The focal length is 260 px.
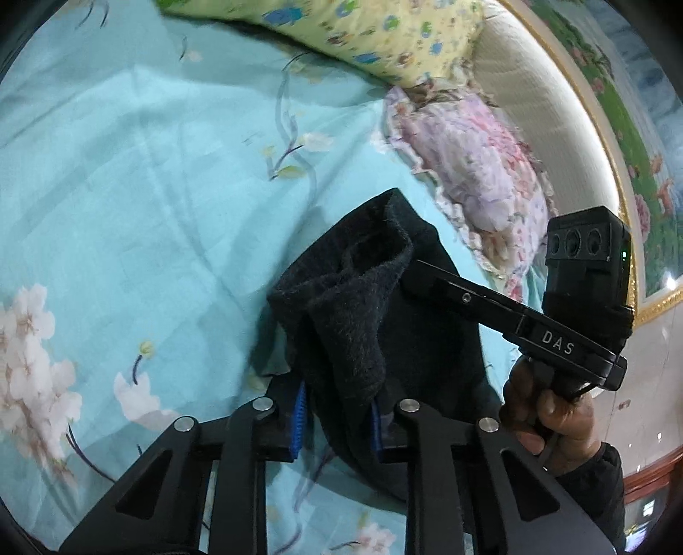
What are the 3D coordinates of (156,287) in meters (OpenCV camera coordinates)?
(-0.071, 0.000, 0.087)

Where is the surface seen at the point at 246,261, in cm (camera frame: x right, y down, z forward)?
(-4.1, -1.1, 11.6)

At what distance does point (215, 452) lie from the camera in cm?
6.4

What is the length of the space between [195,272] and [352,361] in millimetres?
74

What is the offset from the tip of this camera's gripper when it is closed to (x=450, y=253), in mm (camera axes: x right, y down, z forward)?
(146, -77, 179)

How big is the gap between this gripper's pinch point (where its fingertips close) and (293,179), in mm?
100

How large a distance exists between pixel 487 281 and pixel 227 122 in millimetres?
417

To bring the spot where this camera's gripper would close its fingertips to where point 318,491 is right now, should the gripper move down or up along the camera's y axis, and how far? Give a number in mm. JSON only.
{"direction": "down", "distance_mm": 68}

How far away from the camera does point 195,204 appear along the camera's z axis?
10.5cm

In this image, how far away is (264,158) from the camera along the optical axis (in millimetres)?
143

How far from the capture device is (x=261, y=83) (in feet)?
0.50

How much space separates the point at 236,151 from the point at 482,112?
0.44 meters

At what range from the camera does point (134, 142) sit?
0.08 metres

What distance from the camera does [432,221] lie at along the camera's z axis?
29.8cm

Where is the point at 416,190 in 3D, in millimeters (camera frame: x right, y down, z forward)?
(99, -118, 296)

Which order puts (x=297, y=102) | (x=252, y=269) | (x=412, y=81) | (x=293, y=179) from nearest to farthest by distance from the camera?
1. (x=252, y=269)
2. (x=293, y=179)
3. (x=297, y=102)
4. (x=412, y=81)

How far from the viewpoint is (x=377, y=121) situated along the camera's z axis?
0.26 metres

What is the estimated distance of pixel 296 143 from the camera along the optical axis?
6.50 inches

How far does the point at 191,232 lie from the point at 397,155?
10.82 inches

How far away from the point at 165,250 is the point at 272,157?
0.300 feet

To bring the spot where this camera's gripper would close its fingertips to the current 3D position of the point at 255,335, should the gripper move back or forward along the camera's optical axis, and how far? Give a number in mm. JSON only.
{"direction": "back", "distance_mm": 20}

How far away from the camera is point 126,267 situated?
0.08 m

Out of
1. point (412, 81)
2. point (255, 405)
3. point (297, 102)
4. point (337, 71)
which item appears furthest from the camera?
point (412, 81)

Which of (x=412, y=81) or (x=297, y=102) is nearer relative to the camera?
(x=297, y=102)

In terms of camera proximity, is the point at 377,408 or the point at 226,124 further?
the point at 226,124

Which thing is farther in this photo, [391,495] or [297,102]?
[297,102]

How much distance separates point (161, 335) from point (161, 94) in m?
0.12
